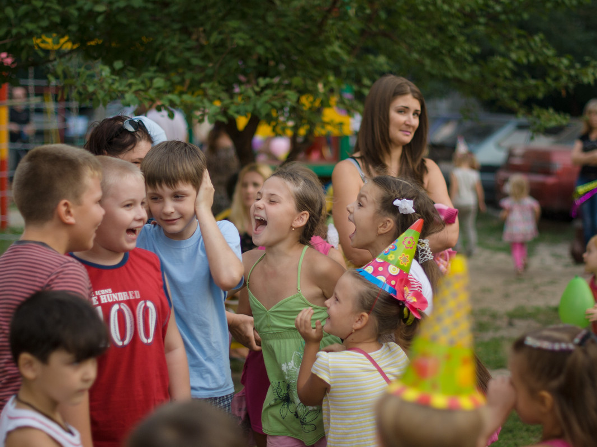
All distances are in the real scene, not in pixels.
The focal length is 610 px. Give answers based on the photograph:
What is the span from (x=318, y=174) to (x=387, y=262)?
523cm

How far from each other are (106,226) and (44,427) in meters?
0.67

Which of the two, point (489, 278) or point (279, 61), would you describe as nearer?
point (279, 61)

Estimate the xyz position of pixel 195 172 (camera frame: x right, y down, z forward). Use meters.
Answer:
(-0.41, -0.20, 2.40)

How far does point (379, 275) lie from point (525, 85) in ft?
11.8

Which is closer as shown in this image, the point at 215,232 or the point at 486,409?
the point at 486,409

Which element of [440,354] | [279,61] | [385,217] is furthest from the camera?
[279,61]

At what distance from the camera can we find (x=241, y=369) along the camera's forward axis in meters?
4.94

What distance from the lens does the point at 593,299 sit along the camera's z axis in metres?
3.69

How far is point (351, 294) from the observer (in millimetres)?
2230

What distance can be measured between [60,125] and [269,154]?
190 inches

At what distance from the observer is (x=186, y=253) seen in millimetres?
2419

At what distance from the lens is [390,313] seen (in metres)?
2.26

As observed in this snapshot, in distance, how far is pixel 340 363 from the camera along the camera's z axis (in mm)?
2140

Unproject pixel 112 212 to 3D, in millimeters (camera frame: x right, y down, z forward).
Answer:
(-624, -36, 2047)

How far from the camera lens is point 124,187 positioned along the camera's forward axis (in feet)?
6.78

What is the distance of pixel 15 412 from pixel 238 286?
994 mm

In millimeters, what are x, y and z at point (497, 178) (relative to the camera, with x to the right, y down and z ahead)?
(3694, -841, 11197)

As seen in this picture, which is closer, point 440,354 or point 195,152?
point 440,354

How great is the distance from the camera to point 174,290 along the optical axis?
239 cm

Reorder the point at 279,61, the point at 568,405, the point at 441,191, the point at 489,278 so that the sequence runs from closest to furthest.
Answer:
the point at 568,405
the point at 441,191
the point at 279,61
the point at 489,278

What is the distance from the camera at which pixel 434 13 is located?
4427mm

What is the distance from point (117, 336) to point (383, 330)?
959 millimetres
